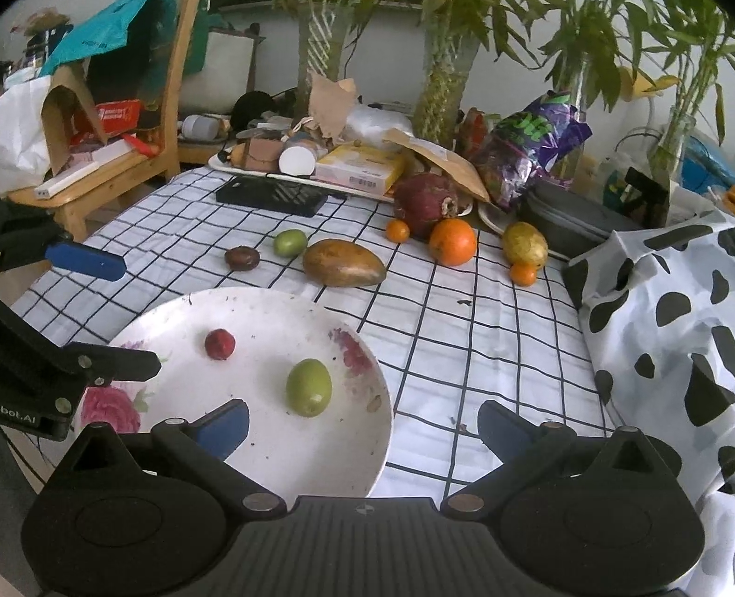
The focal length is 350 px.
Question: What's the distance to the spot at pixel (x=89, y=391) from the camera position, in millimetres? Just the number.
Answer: 169

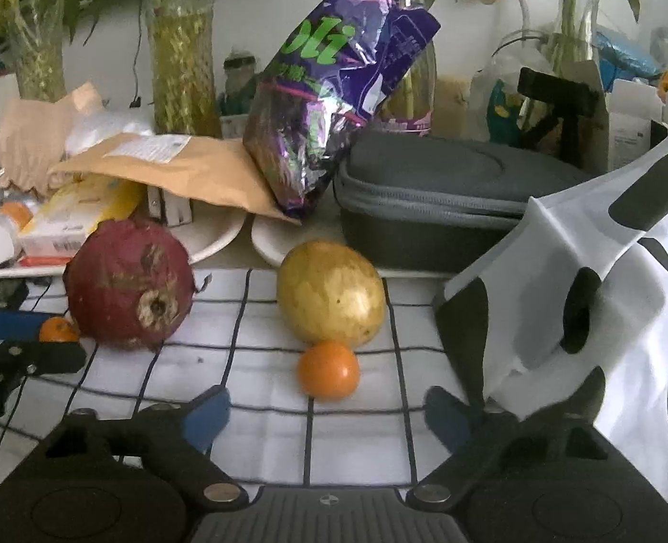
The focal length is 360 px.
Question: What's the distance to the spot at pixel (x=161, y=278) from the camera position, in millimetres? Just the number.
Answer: 166

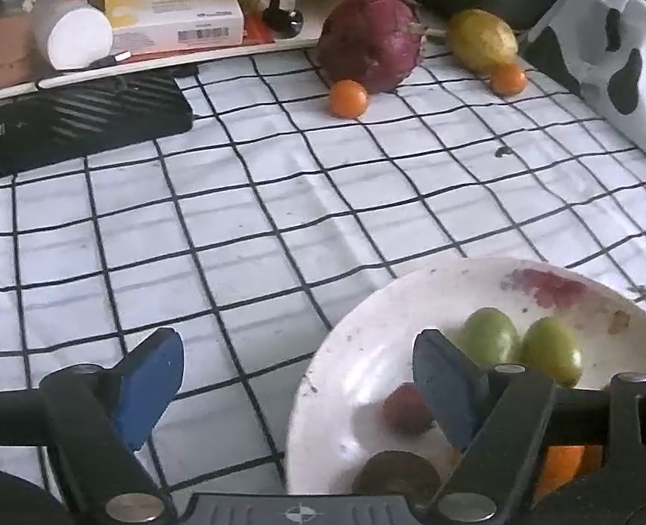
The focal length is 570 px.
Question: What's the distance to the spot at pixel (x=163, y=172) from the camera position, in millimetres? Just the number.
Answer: 325

